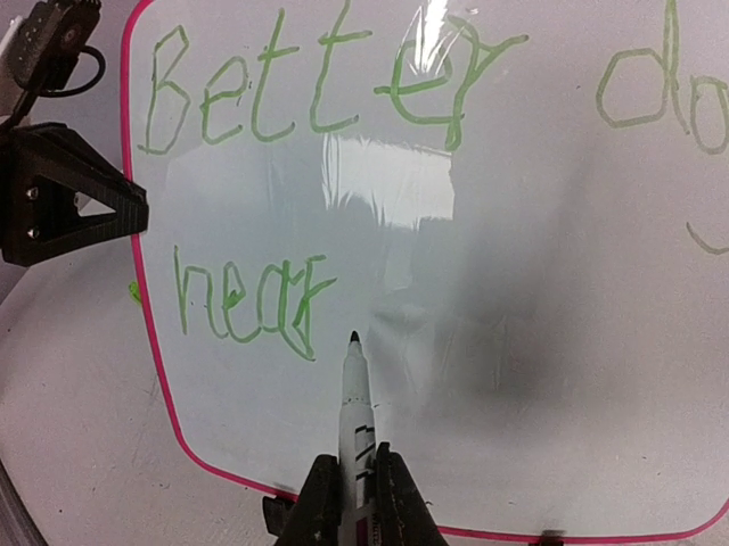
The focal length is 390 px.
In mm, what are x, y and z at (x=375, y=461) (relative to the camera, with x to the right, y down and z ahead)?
(5, 46, 89)

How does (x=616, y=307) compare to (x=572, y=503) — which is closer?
(x=616, y=307)

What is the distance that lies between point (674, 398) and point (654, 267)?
59 millimetres

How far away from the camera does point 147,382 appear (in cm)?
30.5

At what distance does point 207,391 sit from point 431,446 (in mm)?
120

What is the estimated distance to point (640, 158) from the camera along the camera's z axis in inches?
4.17

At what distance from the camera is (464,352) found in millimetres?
144

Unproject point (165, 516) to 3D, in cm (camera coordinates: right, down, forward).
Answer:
(-14.1, 18.0, 23.0)

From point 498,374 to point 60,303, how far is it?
0.494 m

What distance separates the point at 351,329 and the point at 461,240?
5.7 centimetres

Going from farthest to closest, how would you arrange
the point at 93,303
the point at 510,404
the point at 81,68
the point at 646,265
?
the point at 81,68, the point at 93,303, the point at 510,404, the point at 646,265

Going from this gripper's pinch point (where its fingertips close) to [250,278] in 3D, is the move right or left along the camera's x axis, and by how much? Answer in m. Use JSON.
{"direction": "left", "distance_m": 0.048}

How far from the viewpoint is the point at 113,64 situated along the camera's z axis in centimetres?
48.2

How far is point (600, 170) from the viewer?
11.2 cm

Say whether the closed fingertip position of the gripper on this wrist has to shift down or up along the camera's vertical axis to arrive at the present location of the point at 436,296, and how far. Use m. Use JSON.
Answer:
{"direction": "up", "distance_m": 0.043}

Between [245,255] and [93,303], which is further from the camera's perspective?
[93,303]

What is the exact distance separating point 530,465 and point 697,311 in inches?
3.78

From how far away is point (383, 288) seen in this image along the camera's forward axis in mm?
148

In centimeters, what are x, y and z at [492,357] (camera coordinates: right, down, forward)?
(5.2, 3.2, 14.1)

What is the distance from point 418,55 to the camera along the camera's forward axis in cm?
11.9

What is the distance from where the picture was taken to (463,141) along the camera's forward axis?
0.124 metres

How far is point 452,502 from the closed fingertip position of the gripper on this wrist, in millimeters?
105

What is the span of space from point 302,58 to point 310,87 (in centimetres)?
1.2

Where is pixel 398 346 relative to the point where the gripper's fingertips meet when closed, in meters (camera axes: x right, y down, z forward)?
(0.014, -0.023, 0.058)

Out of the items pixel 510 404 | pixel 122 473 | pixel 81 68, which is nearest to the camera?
pixel 510 404

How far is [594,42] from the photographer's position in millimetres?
100

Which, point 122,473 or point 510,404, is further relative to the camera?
point 122,473
